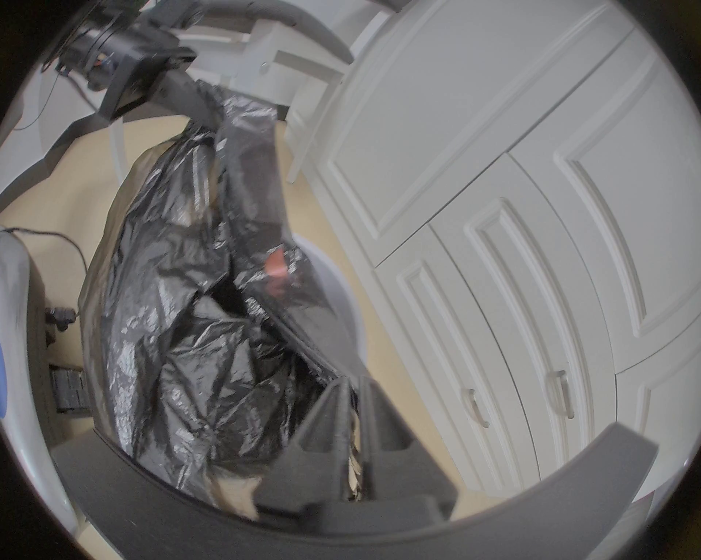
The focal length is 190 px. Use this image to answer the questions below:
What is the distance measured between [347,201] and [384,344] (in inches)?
15.52

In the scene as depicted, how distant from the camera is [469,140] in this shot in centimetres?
23.3

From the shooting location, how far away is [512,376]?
25.7cm

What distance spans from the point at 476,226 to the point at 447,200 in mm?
69

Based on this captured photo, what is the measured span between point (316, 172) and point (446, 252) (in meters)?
0.489

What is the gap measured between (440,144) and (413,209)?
5.18 inches

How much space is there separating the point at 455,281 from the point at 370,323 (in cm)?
24.6

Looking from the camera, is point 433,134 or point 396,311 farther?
point 396,311

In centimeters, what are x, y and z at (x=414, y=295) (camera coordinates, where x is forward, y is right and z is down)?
(39.6, 13.9, 3.2)

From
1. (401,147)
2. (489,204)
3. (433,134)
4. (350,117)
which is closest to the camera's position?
(489,204)

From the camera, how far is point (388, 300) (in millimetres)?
466

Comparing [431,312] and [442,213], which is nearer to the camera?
[442,213]

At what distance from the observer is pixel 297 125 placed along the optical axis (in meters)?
0.598

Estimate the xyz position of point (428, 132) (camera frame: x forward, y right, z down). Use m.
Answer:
(0.279, 0.145, -0.274)

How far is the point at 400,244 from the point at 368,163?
0.211 meters

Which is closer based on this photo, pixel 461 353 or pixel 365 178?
pixel 461 353

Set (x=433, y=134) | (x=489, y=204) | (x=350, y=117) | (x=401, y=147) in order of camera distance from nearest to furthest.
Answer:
(x=489, y=204) → (x=433, y=134) → (x=401, y=147) → (x=350, y=117)

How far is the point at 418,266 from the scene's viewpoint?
14.72 inches

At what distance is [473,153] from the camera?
237 mm

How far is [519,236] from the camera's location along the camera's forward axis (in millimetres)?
219

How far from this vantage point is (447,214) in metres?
0.301

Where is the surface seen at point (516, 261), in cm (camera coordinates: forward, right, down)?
(23.1, 25.2, -2.9)

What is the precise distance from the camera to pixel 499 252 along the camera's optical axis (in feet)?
0.818
